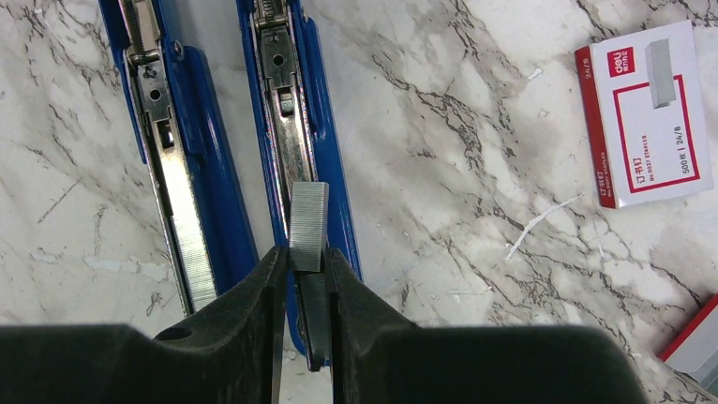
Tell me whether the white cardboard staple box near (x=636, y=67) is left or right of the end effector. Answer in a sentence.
To bring the tool in line with the white cardboard staple box near (x=636, y=67), nudge it right.
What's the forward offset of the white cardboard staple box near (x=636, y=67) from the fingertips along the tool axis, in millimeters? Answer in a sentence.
Only counting the approach direction, the white cardboard staple box near (x=636, y=67) is forward of the fingertip plane by 63 millimetres.
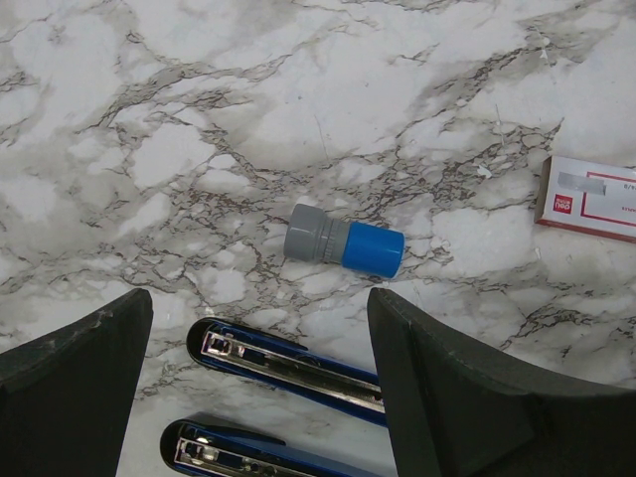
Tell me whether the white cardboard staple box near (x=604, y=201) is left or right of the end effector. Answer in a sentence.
To bring the tool in line with the white cardboard staple box, nudge it right.
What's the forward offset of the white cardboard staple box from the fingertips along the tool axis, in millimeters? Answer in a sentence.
Only counting the approach direction, the white cardboard staple box is forward of the fingertip plane by 89 millimetres.
